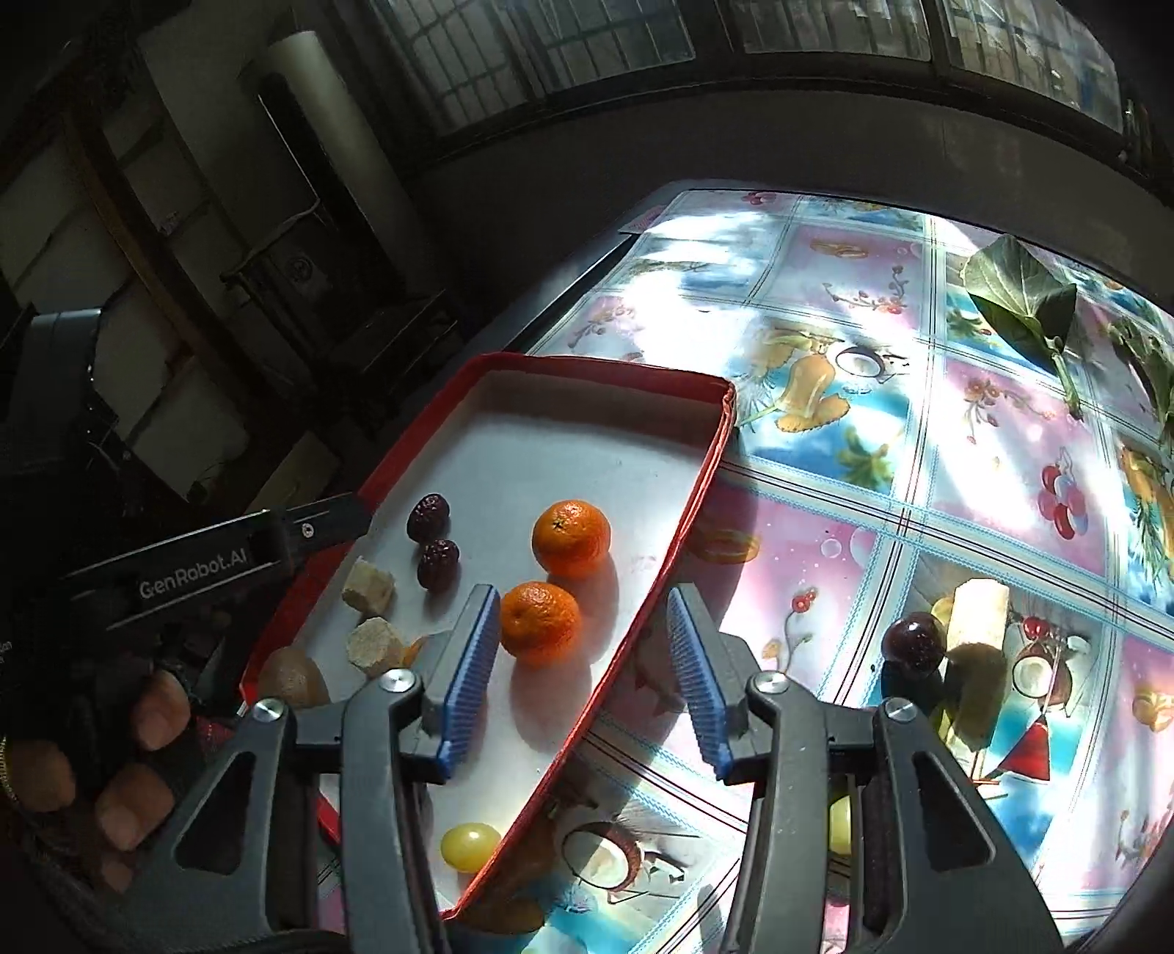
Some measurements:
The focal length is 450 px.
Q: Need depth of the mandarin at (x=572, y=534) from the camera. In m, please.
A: 0.194m
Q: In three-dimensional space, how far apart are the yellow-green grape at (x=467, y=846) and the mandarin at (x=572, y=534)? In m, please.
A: 0.141m
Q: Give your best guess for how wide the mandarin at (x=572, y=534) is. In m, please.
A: 0.035m
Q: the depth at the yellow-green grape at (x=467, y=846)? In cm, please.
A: 12.9cm
